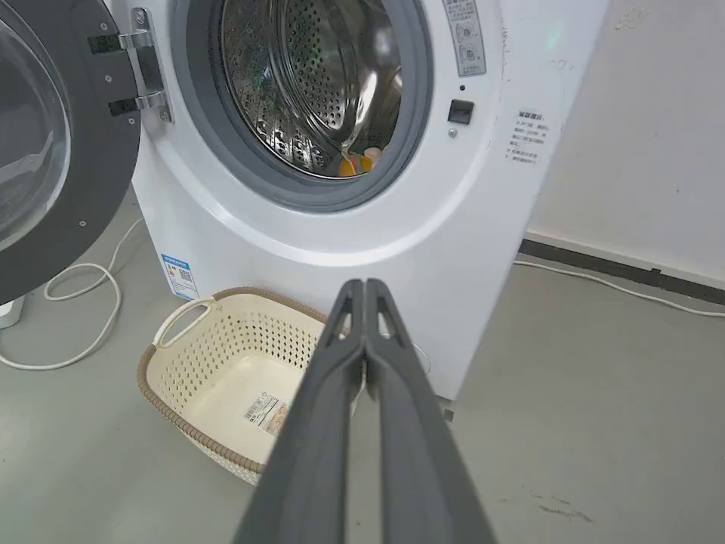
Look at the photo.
Input: How much distance separates the camera from the white wall at (704,113) (cm)?
Output: Approximately 69.5 cm
Input: Say the depth of the black skirting at (628,271). Answer in cm.
Output: Approximately 92.1 cm
Input: What's the depth to the point at (94,175) (cm)?
Output: Approximately 46.7 cm
